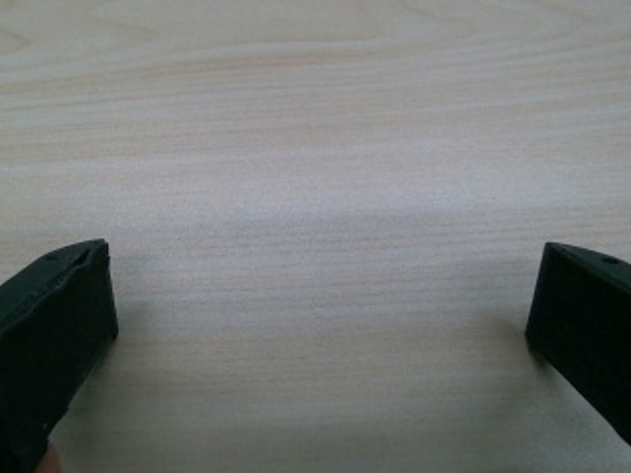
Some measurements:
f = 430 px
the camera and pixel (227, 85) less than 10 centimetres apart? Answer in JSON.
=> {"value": false}
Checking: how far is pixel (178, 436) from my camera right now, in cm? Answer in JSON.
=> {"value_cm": 8.7}
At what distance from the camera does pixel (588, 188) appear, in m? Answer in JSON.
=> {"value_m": 0.121}
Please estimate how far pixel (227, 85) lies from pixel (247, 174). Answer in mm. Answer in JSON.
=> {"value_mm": 33}
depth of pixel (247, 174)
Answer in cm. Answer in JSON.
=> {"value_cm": 11.6}
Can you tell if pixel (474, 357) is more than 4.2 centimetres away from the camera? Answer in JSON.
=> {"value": true}
